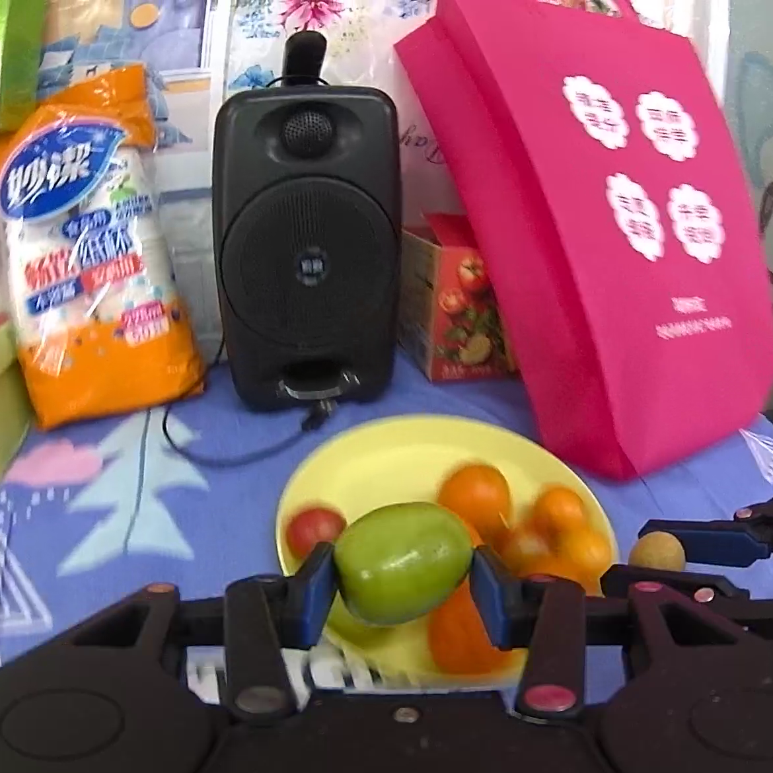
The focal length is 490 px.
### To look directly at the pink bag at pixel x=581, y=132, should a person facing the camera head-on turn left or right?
Left

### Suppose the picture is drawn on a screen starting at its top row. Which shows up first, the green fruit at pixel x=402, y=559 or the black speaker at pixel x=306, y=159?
The black speaker

